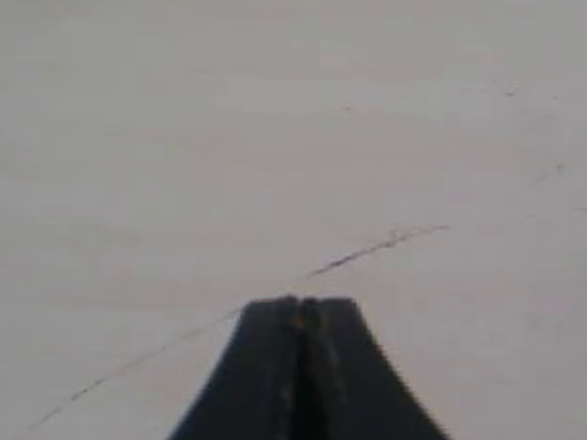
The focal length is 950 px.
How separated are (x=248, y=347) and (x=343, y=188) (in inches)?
12.54

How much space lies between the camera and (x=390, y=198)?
0.415m

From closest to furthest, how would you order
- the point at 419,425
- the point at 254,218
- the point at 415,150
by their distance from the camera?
the point at 419,425 < the point at 254,218 < the point at 415,150

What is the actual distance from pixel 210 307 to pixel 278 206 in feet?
0.211

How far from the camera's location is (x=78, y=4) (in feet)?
1.807

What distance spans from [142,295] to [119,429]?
0.201 feet

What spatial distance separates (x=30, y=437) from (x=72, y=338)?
0.141 ft

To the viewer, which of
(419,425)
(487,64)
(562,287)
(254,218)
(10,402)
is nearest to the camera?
(419,425)

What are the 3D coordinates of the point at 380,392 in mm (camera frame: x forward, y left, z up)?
(93, -8, -16)

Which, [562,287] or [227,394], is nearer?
[227,394]

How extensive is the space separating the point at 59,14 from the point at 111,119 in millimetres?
116

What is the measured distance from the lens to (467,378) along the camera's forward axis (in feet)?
1.116

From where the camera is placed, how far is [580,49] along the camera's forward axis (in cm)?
51.0

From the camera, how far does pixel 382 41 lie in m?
0.518

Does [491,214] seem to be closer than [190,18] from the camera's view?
Yes

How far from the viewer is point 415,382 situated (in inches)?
13.33

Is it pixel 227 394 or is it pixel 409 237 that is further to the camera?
pixel 409 237

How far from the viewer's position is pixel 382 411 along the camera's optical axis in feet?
0.294

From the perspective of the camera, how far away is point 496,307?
14.43 inches

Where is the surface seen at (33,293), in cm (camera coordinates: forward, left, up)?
(37.1, 10.0, -2.8)

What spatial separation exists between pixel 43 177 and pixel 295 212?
4.51 inches

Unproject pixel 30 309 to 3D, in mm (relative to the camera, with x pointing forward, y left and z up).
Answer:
(365, 99, -33)

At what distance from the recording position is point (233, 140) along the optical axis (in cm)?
44.7
